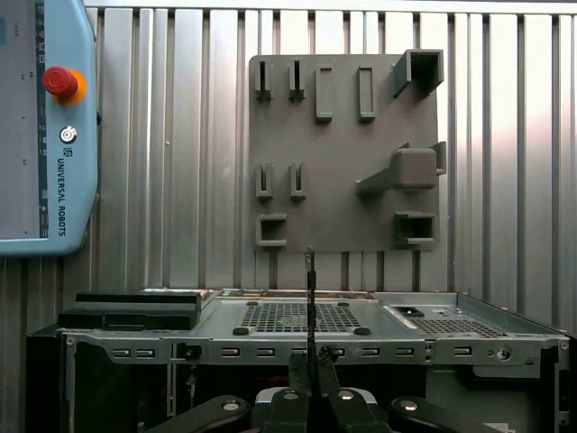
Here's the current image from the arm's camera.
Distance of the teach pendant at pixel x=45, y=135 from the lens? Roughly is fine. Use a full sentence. The distance between the lens and the teach pendant at pixel x=45, y=135 is 36 cm.
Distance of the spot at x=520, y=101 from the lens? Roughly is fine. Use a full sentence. The distance between the lens and the spot at x=520, y=101 is 40 cm.
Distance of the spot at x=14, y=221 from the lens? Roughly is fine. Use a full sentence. The distance between the lens and the spot at x=14, y=221 is 37 cm.
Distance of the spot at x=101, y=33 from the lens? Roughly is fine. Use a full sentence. The distance between the lens and the spot at x=101, y=33 is 40 cm.
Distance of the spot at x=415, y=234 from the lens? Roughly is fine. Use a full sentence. The distance between the lens and the spot at x=415, y=234 is 37 cm.
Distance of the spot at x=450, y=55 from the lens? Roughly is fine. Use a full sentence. The distance between the lens and the spot at x=450, y=55 is 40 cm.
